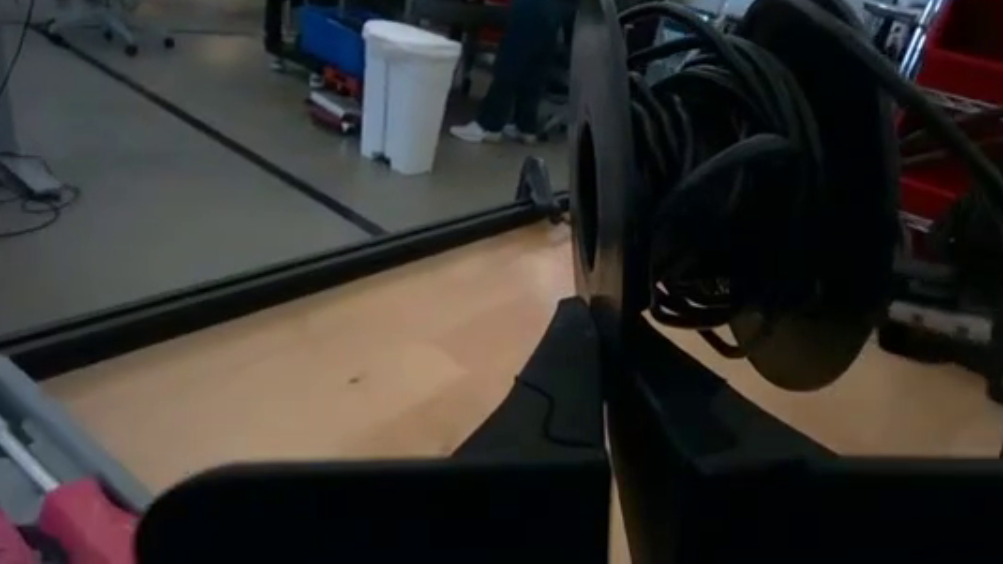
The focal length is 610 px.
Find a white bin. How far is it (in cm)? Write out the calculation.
Pixel: (413, 55)
Endpoints: (383, 157), (415, 29)
Span in the image = √((415 - 383)² + (157 - 29)²) = 132 px
Actual span ≈ 60.9 cm
Depth = focal length · actual span / span in the image = 610 · 60.9 / 132 = 281.4 cm
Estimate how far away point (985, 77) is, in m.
1.52
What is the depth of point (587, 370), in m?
0.08
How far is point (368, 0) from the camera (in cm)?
361.2
